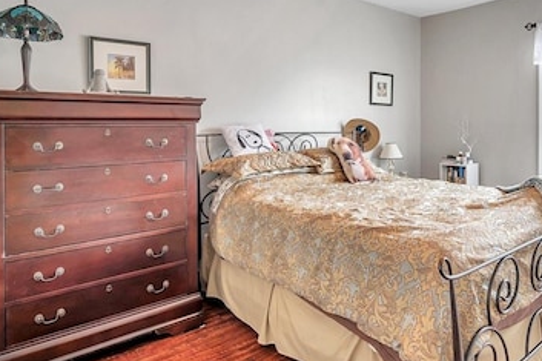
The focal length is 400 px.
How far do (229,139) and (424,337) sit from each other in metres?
2.35

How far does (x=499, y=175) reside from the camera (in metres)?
4.10

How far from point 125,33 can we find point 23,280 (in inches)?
67.5

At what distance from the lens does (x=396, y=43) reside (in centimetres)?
464

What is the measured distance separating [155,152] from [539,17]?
3.81m

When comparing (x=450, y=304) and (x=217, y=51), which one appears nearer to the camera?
(x=450, y=304)

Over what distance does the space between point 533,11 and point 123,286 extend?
170 inches

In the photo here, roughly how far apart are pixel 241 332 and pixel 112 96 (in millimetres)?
1646

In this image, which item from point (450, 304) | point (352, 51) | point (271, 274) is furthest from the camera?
point (352, 51)

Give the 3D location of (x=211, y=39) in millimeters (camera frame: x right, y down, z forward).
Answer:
(-481, -1206, 3413)

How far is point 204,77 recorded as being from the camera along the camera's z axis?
3.43 metres

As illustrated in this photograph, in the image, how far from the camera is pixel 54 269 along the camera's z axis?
2448 millimetres

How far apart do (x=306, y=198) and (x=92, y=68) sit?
1.74 meters

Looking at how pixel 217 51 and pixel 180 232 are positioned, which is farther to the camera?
pixel 217 51

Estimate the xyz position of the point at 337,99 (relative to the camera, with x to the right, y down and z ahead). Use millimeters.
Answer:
(737, -895, 4242)

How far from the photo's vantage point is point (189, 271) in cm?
286

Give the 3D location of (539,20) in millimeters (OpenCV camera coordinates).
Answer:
(2746, -1623, 3503)

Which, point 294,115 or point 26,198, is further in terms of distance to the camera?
point 294,115

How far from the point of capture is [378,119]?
4.61 metres

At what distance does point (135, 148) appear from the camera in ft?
8.41

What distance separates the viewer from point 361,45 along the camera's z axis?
433 cm

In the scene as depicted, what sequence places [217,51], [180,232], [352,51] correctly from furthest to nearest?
[352,51], [217,51], [180,232]

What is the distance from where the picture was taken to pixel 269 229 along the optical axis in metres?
2.39
